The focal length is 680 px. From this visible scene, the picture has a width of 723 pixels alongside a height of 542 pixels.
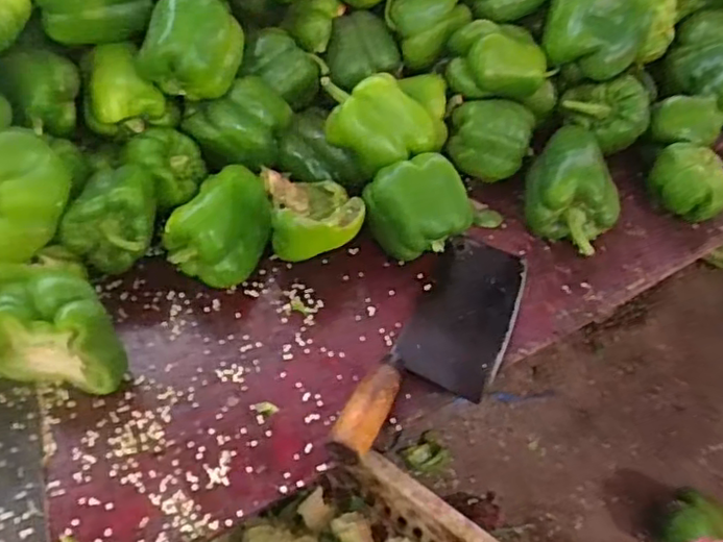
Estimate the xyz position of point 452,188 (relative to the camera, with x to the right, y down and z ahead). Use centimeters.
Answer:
(8.3, -7.6, 61.8)

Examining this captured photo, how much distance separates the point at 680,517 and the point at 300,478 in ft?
1.655

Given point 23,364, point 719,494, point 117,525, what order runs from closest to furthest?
point 117,525, point 23,364, point 719,494

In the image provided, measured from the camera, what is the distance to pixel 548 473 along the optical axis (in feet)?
2.892

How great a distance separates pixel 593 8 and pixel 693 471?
0.608 m

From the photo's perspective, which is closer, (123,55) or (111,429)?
(111,429)

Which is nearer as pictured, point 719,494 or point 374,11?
point 374,11

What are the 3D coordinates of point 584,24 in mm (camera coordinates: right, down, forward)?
(233, -258, 709)

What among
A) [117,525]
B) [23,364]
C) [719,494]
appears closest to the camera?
[117,525]

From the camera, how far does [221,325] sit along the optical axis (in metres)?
0.613

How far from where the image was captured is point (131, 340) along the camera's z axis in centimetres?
59.4

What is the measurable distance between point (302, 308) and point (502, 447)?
1.373 feet

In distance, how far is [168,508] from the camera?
19.82 inches

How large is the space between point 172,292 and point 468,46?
1.273ft

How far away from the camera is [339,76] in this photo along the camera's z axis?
744mm

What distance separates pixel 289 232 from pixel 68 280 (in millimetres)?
186

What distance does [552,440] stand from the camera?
90.8cm

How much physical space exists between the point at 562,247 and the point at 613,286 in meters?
0.063

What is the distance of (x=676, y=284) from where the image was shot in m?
1.183

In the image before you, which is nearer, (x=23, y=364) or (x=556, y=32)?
(x=23, y=364)

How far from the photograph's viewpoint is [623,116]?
0.737 m

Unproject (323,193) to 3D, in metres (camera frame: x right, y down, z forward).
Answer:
(-0.038, -0.079, 0.688)

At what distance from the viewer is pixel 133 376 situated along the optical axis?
1.868ft
